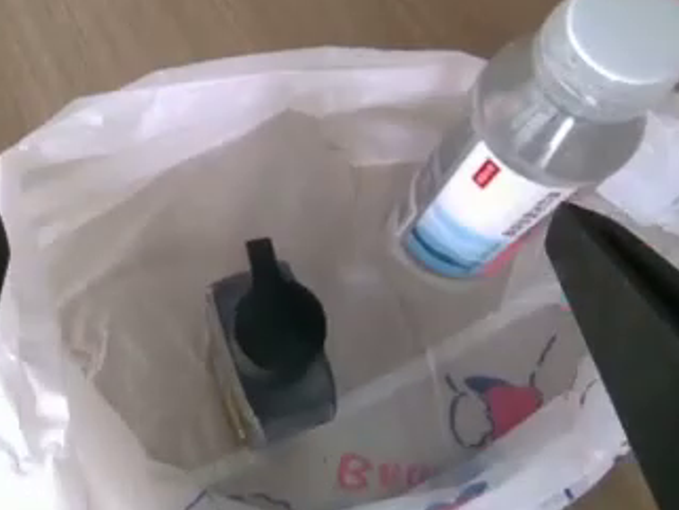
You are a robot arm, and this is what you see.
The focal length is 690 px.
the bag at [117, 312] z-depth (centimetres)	35.7
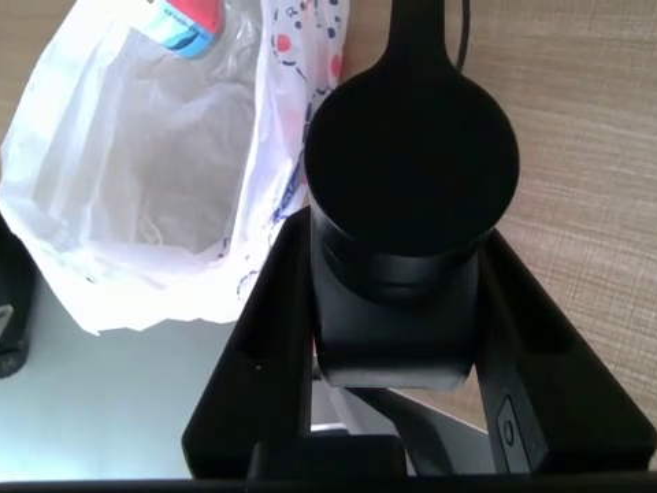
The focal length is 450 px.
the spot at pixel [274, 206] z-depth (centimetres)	32.2
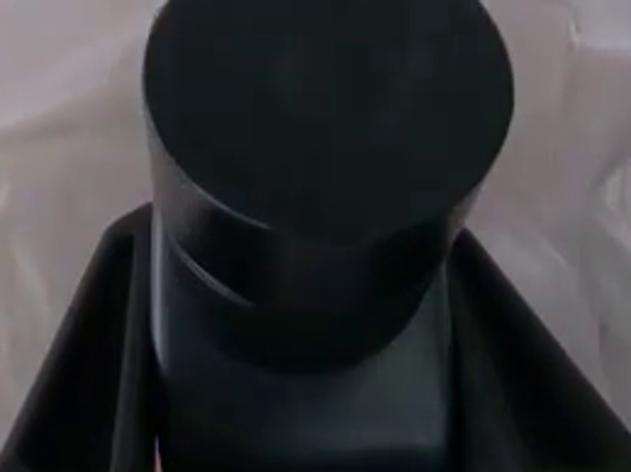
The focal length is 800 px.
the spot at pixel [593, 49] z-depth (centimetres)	22.2
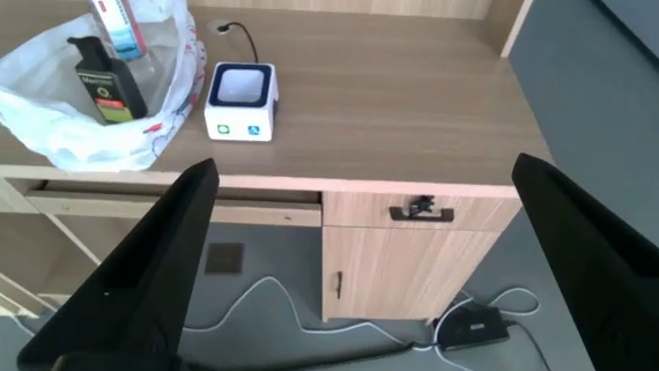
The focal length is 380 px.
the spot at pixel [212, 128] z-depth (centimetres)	57.9
